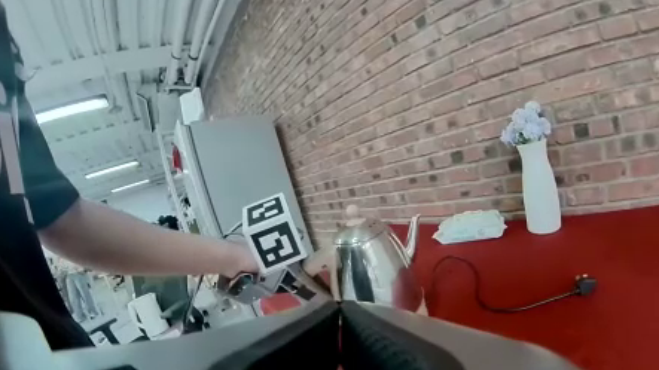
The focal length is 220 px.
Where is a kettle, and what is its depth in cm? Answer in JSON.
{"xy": [371, 268], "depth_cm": 34.1}
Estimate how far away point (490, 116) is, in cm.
58.1
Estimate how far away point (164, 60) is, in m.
1.939
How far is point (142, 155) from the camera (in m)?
3.390
